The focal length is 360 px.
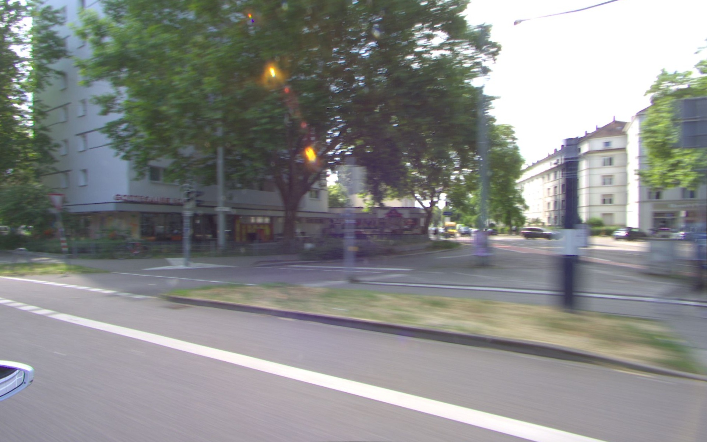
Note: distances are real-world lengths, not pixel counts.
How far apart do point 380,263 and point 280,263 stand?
4.79 m

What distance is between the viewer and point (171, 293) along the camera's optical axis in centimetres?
818

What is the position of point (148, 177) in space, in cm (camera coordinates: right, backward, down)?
(-1589, -2795, -372)

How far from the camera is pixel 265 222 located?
129ft

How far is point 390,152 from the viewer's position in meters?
23.2

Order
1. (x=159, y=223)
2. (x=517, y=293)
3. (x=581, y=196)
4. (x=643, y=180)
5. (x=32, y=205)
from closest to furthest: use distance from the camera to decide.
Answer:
(x=581, y=196), (x=517, y=293), (x=32, y=205), (x=159, y=223), (x=643, y=180)

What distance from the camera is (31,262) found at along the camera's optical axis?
1584 cm

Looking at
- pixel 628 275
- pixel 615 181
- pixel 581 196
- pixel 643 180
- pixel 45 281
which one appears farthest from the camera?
pixel 615 181

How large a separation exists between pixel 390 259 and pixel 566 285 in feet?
48.2

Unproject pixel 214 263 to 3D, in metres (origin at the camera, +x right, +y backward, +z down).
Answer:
(-6.48, -16.85, 1.63)

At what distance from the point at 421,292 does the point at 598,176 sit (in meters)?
64.8

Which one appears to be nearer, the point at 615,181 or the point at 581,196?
the point at 581,196

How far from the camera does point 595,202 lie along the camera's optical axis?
2355 inches

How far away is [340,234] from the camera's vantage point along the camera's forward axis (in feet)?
144

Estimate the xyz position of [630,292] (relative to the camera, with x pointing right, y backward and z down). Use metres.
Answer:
(6.05, -7.89, 1.35)

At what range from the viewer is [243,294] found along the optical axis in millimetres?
8173

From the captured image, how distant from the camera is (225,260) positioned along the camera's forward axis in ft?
61.3

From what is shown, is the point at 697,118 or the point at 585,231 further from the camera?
the point at 697,118

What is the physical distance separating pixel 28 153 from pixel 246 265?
22696mm

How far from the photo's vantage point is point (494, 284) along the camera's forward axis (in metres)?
9.20

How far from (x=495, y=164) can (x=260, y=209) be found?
88.0ft

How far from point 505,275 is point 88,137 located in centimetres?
3378
